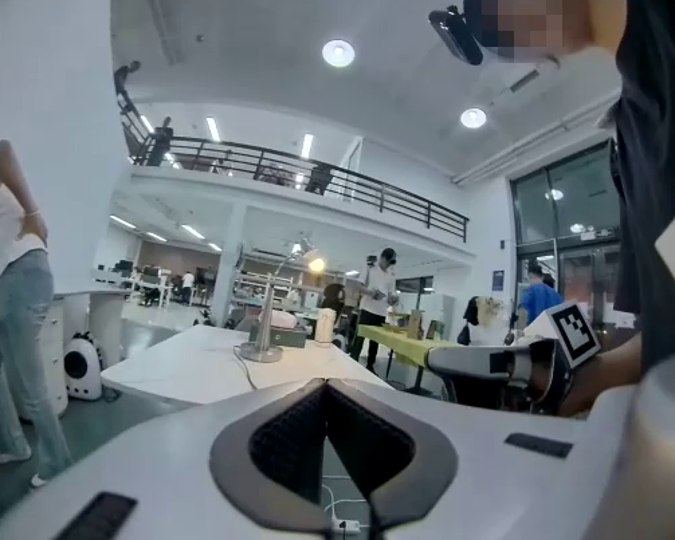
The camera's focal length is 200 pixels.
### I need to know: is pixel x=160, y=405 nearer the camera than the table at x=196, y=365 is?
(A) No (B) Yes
B

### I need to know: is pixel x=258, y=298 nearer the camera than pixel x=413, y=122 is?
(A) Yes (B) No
A

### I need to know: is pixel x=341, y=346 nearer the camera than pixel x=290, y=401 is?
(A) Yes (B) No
B

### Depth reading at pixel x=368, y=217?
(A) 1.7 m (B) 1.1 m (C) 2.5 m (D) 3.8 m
D

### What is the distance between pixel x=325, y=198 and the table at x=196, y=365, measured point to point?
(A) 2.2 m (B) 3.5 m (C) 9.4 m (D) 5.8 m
B

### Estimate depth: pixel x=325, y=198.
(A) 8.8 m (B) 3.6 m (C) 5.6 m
B

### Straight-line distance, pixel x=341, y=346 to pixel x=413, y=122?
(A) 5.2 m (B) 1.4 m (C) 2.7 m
A

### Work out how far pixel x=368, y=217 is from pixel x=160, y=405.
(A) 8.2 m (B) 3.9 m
B

